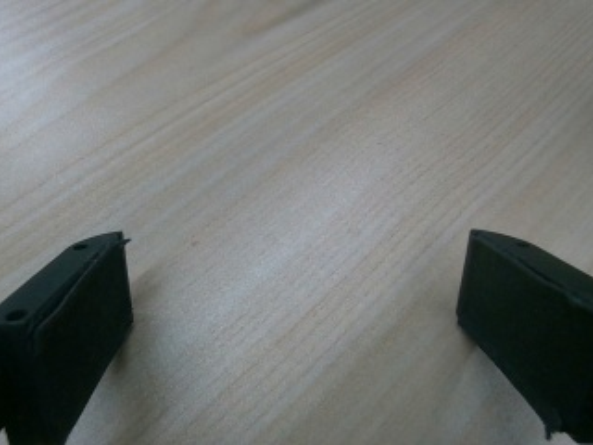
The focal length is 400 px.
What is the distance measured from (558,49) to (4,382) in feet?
0.659

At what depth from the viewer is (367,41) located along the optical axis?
158mm

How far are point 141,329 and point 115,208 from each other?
0.123 ft

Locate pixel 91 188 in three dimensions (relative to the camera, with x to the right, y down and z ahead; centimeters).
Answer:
(-6.2, -1.0, 11.7)

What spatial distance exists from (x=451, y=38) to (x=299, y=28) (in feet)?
0.196

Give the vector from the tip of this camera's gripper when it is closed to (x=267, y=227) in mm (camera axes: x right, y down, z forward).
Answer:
(-8, -6, 2)

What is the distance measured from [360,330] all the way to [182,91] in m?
0.099

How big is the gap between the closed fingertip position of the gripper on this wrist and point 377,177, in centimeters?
3.5

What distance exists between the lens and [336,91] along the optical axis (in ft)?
0.472

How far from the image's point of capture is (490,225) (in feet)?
0.401

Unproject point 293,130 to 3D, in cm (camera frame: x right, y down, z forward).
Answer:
(-0.1, -3.0, 13.4)

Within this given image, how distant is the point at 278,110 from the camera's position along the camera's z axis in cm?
13.7

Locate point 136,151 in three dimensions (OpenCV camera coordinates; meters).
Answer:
(-0.051, -0.023, 0.125)

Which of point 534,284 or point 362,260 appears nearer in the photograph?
point 534,284

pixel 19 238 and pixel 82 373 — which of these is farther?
pixel 19 238

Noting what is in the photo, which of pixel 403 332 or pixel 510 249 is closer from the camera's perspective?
pixel 510 249

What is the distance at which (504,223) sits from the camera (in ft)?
0.402

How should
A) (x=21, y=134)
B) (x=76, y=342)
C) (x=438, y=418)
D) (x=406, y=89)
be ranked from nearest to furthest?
(x=76, y=342) → (x=438, y=418) → (x=21, y=134) → (x=406, y=89)

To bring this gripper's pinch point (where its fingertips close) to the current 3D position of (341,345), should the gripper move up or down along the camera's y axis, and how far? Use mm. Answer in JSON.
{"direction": "down", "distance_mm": 23}

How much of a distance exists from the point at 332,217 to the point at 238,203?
28mm

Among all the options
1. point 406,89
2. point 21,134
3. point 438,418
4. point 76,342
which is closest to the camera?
point 76,342

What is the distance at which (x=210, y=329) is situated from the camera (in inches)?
3.95

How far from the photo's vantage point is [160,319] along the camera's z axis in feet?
0.329

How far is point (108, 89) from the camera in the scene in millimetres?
136

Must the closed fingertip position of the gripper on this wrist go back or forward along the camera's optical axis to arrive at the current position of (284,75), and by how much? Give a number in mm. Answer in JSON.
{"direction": "forward", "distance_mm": 32}

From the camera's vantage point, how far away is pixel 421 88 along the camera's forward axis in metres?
0.147
